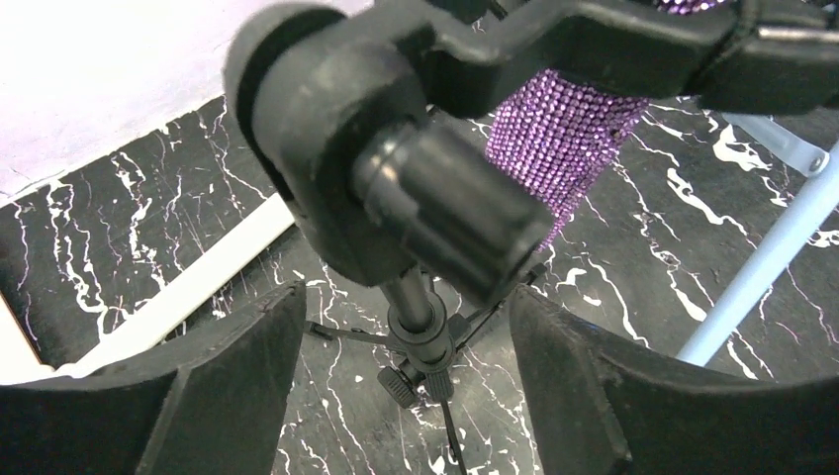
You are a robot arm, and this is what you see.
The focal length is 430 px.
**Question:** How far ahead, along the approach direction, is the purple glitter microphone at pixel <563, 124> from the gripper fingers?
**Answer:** 10 mm

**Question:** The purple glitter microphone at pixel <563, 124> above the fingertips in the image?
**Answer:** yes

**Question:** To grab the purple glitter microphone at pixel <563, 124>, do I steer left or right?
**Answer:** right

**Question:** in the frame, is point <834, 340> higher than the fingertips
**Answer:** no

